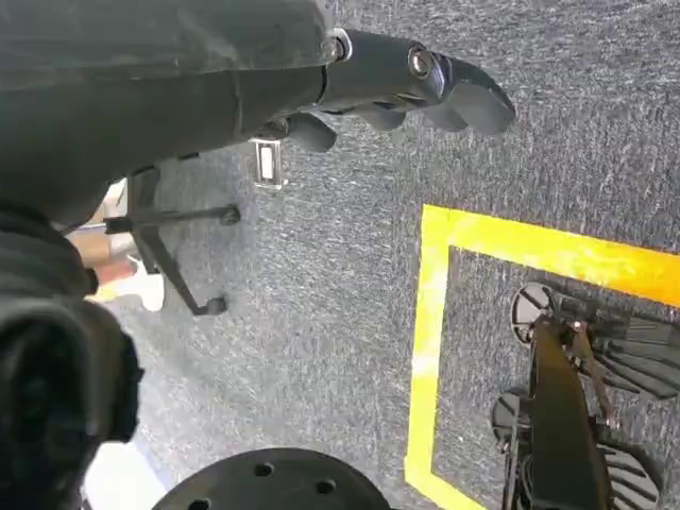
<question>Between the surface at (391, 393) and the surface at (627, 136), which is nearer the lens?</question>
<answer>the surface at (627, 136)</answer>
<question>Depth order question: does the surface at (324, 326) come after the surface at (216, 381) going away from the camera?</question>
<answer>nope</answer>
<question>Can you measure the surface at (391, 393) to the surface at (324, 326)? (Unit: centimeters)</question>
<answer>approx. 17.2 cm</answer>
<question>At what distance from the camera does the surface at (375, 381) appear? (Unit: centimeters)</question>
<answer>approx. 78.9 cm</answer>
